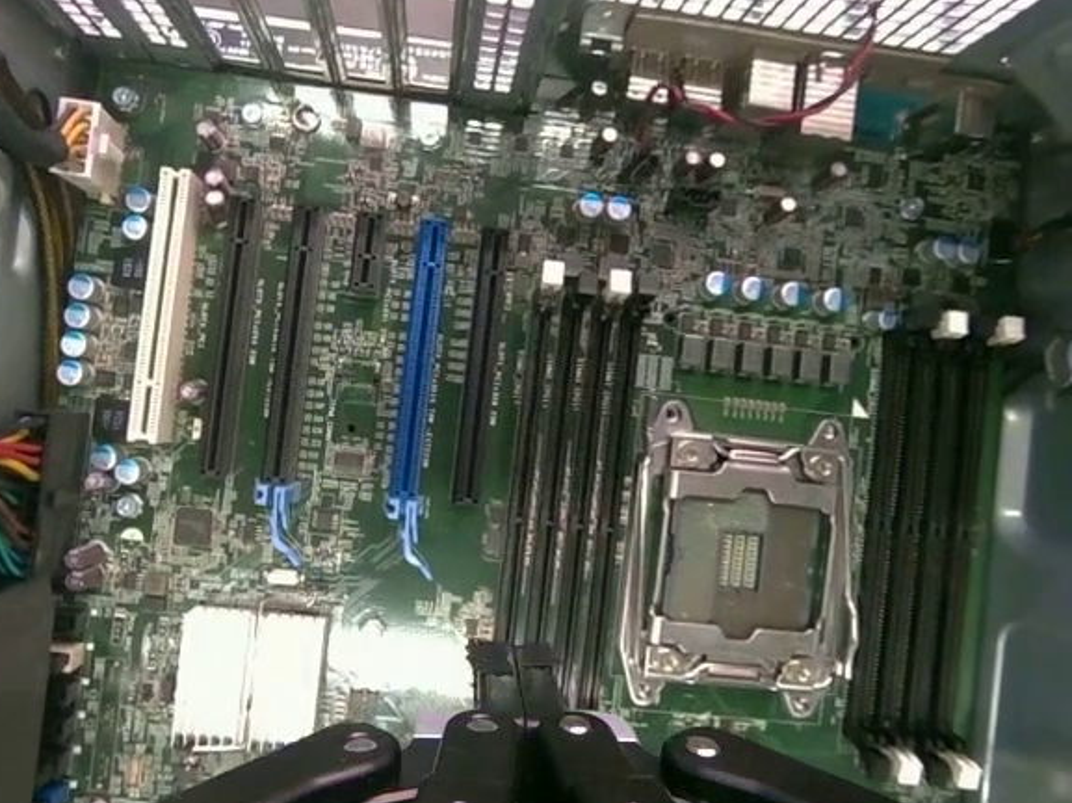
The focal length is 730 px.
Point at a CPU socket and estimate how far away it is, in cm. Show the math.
Pixel: (734, 575)
Endpoints: (734, 684), (751, 439)
Size in pixels = sqrt((751 - 734)**2 + (684 - 439)**2) = 246 px
Real size ~ 8.3 cm
Depth = focal length * real size / size in pixels = 730 * 8.3 / 246 = 24.6 cm
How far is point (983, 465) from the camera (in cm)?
25.5
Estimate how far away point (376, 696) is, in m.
0.240
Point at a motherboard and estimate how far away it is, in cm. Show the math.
Pixel: (417, 370)
Endpoints: (93, 438), (985, 500)
Size in pixels = sqrt((985 - 93)**2 + (500 - 438)**2) = 894 px
Real size ~ 30.2 cm
Depth = focal length * real size / size in pixels = 730 * 30.2 / 894 = 24.7 cm
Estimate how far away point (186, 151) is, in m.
0.239
